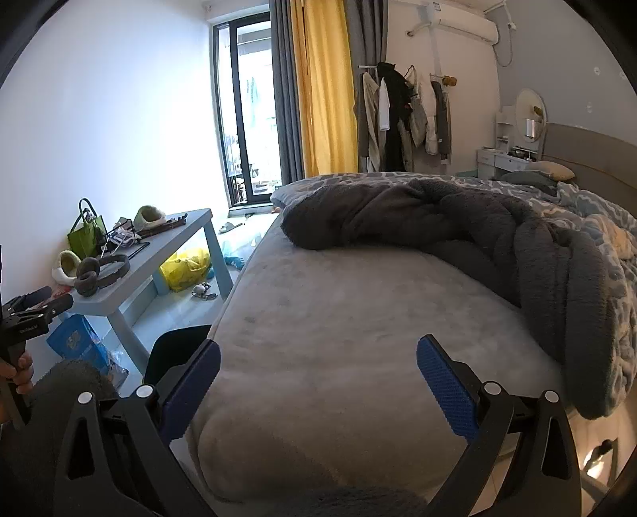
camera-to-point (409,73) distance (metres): 1.44
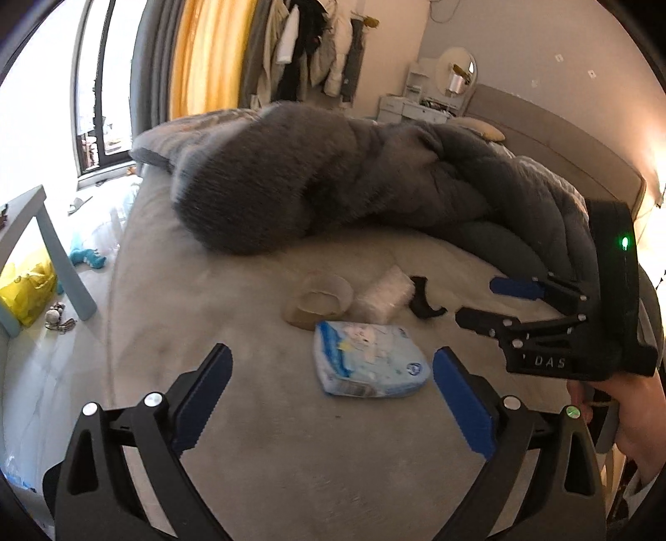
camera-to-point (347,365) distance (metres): 0.15
